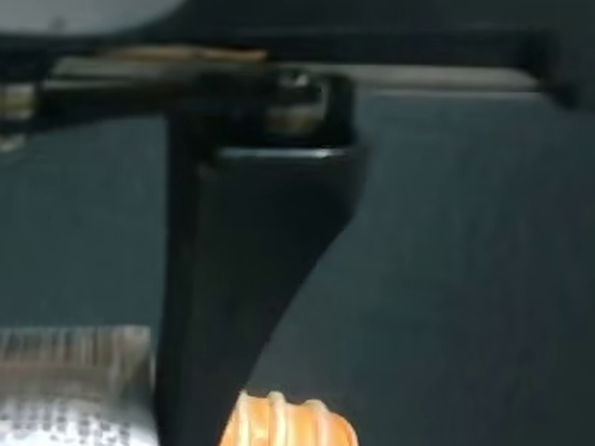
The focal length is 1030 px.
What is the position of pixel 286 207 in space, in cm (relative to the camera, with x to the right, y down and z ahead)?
(-0.1, -0.2, 13.3)

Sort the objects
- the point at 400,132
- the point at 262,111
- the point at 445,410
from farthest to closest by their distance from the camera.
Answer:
the point at 400,132 > the point at 445,410 > the point at 262,111

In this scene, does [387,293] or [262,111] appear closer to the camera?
[262,111]

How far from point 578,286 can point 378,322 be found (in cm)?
11.6

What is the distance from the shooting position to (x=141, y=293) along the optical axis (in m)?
0.46

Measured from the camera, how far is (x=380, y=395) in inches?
18.45

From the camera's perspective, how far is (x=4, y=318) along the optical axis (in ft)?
1.44

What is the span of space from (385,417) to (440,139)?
0.568ft

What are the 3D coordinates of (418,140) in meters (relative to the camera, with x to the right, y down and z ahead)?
(0.065, -0.044, 0.563)

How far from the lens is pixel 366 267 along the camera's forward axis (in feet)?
1.65

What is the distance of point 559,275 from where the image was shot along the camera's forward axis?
539mm

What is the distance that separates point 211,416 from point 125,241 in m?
0.33

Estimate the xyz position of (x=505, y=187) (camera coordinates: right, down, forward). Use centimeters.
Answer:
(11.0, -1.9, 56.3)

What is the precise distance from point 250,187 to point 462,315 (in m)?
0.39

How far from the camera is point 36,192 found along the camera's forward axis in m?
0.48

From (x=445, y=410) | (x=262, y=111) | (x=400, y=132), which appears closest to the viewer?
(x=262, y=111)

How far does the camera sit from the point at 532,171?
577mm

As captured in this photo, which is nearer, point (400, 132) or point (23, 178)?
point (23, 178)

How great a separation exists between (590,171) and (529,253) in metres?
0.08

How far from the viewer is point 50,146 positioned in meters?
0.49

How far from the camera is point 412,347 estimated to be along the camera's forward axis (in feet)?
1.60

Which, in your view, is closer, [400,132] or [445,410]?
[445,410]

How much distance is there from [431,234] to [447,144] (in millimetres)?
66
